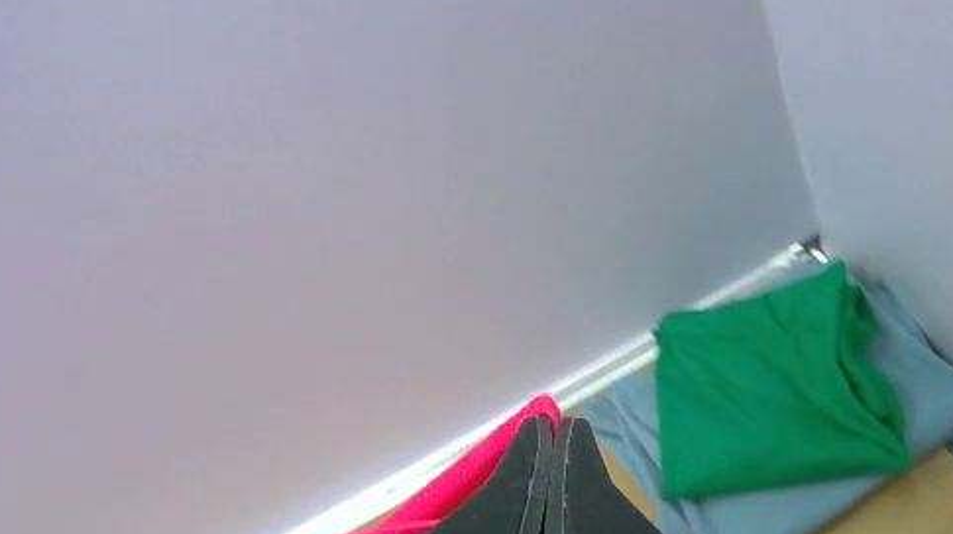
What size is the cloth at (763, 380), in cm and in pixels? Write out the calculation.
Physical span ≈ 18.5 cm
Opposite edges: (657, 395), (876, 366)
Span in pixels = √((876 − 657)² + (395 − 366)²) = 221 px
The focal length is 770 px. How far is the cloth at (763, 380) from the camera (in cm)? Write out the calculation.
Distance = focal length × physical span ÷ span in pixels = 770 × 18.5 ÷ 221 = 64.5 cm
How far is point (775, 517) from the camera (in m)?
0.619
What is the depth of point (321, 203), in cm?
60.0
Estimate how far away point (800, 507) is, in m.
0.617
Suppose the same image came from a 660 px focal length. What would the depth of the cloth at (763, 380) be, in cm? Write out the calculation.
Distance = focal length × physical span ÷ span in pixels = 660 × 18.5 ÷ 221 = 55.2 cm
